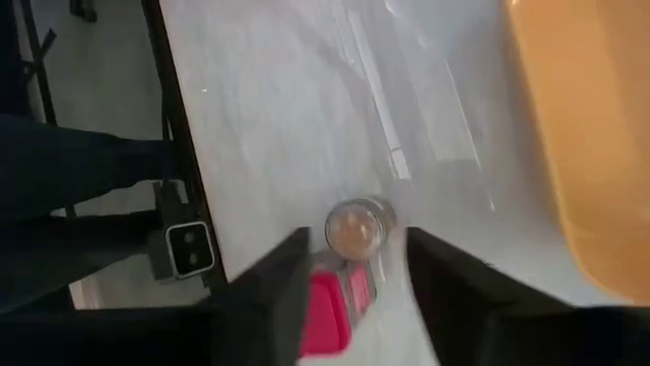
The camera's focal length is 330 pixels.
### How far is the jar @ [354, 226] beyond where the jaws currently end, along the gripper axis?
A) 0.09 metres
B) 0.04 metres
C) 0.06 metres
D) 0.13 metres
A)

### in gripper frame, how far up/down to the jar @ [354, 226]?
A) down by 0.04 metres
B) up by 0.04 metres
A)

